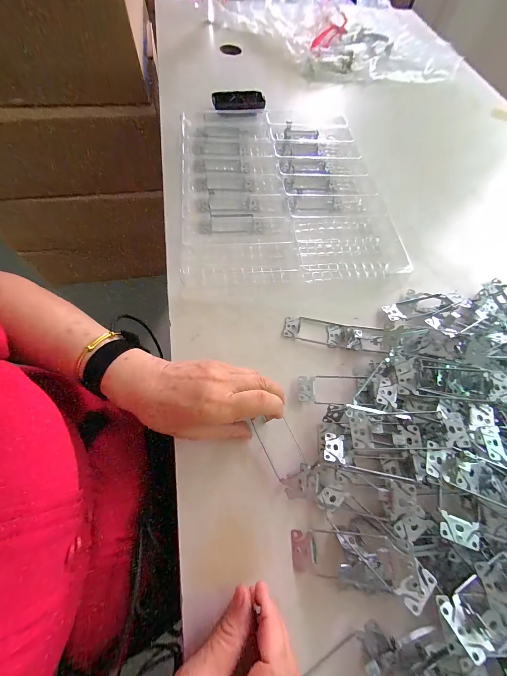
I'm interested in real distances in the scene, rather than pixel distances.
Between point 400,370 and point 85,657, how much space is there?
42.8 centimetres

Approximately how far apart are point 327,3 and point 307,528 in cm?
119.1

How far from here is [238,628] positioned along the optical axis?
20.0 cm

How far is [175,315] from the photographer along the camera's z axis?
0.36 m

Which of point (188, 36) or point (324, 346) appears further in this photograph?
point (188, 36)

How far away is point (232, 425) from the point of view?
10.77 inches

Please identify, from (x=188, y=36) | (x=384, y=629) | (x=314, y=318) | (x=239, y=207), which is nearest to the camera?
(x=384, y=629)

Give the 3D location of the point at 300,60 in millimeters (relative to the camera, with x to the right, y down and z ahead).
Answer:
(120, -714, 677)

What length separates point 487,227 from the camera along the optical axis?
18.95 inches

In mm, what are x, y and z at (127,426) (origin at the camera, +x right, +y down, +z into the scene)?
(-159, 112, 332)

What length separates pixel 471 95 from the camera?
70.5 cm

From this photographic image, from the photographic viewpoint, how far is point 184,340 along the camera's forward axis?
0.35 meters

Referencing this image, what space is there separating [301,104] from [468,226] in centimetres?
52.5

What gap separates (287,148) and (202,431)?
0.55 meters

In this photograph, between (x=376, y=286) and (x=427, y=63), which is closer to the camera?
(x=376, y=286)

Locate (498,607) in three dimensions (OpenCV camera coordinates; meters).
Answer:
(0.199, 0.218, 0.213)

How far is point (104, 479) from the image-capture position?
31.3 centimetres

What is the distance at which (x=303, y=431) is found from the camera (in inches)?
12.12

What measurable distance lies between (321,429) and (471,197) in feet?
1.74

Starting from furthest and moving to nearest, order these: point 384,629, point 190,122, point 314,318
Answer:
point 190,122 → point 314,318 → point 384,629

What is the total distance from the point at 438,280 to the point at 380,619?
0.44 meters

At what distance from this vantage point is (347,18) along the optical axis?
0.76 meters
